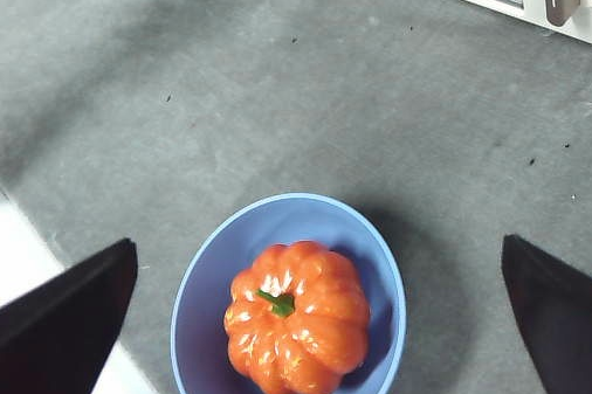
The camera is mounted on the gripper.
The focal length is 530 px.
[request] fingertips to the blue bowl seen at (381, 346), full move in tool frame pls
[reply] It's 3.5 cm right, 15.0 cm down and 12.8 cm forward in the gripper's frame.
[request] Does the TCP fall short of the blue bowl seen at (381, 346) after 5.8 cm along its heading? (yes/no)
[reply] Yes.
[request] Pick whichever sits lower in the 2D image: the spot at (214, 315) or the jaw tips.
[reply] In the 2D image, the spot at (214, 315) appears lower than the jaw tips.
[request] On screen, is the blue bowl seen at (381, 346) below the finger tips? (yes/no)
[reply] Yes.
